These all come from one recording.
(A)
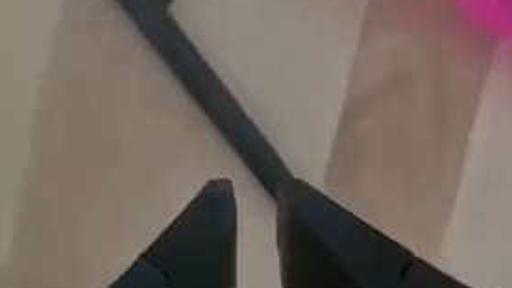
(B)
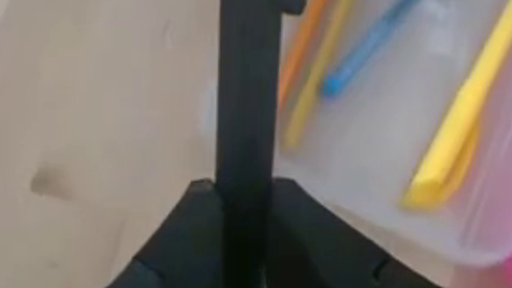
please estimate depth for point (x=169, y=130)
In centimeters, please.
27.6
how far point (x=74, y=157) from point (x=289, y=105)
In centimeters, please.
10.2
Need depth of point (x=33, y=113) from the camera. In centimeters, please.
27.5
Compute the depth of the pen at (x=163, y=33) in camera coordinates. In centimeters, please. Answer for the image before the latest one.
17.6
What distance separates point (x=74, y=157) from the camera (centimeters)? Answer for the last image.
27.0
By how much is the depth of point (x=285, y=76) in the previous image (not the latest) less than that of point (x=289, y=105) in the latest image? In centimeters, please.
8.8
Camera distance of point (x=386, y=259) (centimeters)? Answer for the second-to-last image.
7.9
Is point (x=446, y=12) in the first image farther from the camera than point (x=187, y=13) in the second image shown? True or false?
False
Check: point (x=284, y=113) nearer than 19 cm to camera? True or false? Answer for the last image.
False
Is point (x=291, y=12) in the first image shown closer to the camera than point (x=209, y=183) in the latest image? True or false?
False
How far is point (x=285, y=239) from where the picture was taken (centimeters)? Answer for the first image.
9.7
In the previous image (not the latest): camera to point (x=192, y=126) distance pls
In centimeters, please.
18.6
